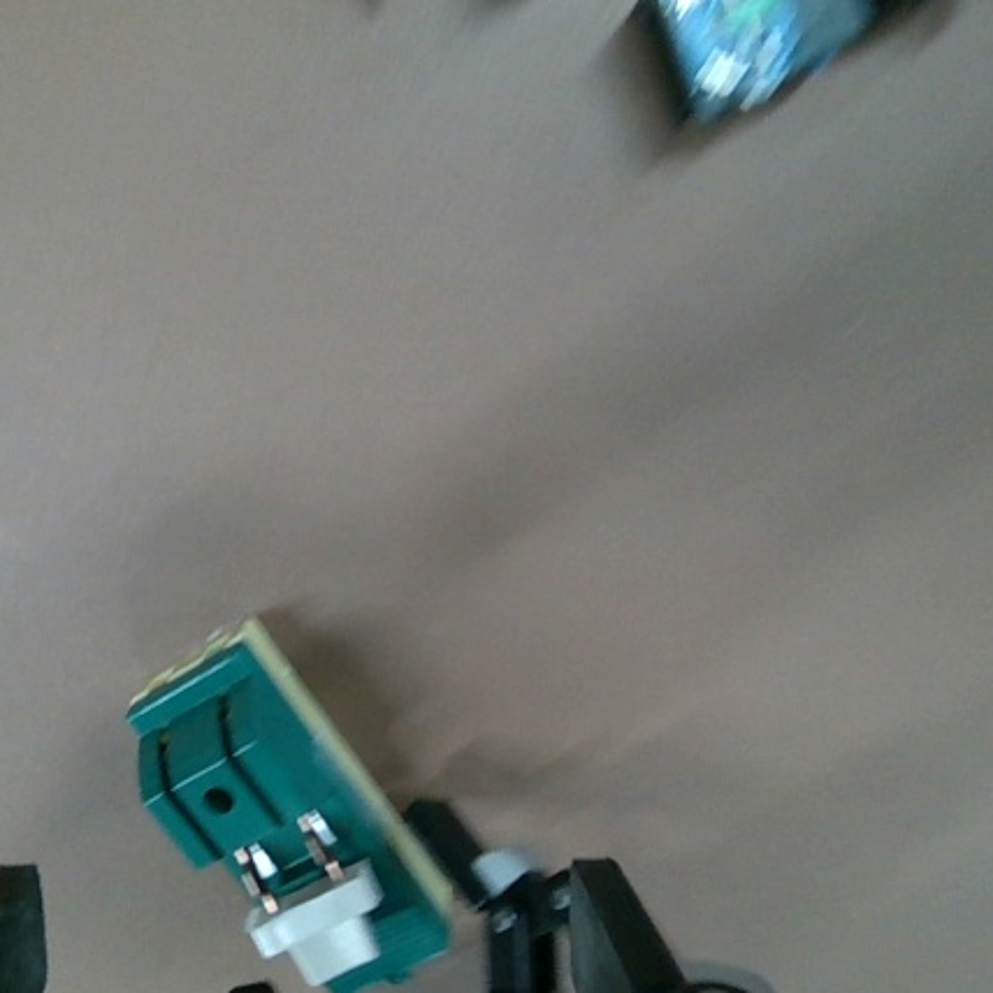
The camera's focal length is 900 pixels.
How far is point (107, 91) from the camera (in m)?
0.237
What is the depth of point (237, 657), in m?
0.261
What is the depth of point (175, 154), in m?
0.240
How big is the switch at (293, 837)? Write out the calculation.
Actual span ≈ 12.2 cm
Opposite edges: (172, 669), (396, 979)
Apparent span = √((396 - 172)² + (979 - 669)²) = 382 px
